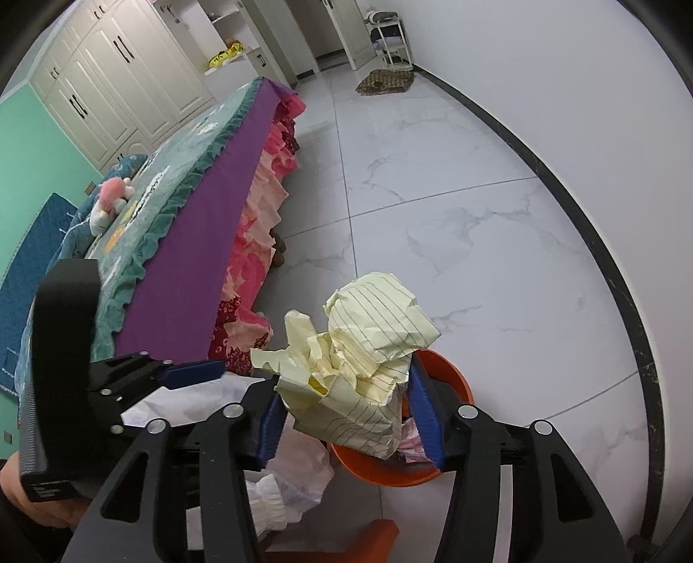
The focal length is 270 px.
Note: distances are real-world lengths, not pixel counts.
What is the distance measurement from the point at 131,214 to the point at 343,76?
270.9 cm

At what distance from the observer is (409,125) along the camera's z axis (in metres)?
1.20

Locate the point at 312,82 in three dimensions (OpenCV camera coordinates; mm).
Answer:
(-386, -2423, 2357)

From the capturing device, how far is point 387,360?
101 mm

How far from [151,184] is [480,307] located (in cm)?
96.4

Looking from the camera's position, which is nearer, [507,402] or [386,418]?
[386,418]

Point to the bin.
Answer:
(450, 376)

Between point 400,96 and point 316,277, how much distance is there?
1494 millimetres

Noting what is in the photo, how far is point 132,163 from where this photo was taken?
106.6cm

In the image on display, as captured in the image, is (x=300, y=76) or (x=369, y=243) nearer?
(x=369, y=243)

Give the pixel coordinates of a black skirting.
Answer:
[598, 249]

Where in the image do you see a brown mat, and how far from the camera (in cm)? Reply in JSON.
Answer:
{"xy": [383, 82], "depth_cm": 151.1}

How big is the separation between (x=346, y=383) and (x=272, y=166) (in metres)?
1.02

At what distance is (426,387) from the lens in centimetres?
9.2

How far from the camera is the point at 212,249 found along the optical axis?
0.51 meters

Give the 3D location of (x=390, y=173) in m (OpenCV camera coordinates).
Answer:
(0.186, -0.500, 1.031)

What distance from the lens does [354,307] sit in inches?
4.33

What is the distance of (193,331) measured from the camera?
415 mm

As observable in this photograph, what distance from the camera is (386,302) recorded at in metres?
0.11

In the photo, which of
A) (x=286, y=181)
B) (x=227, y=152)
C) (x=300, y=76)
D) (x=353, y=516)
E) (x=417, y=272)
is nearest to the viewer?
(x=353, y=516)
